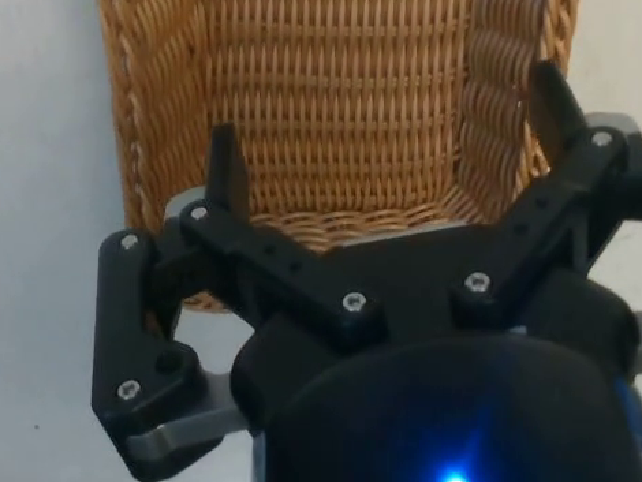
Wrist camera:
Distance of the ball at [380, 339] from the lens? No ball in view
